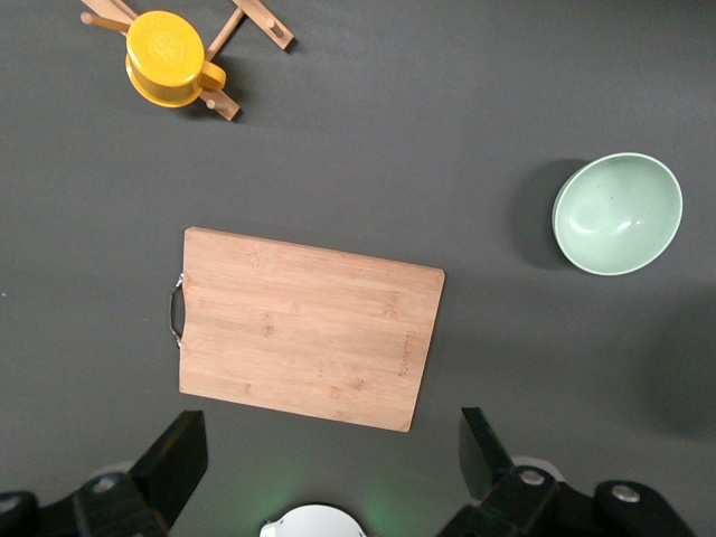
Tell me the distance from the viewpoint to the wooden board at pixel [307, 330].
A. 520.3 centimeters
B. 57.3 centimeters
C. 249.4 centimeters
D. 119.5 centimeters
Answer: B. 57.3 centimeters
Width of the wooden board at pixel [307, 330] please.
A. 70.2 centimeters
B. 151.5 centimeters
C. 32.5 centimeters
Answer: C. 32.5 centimeters
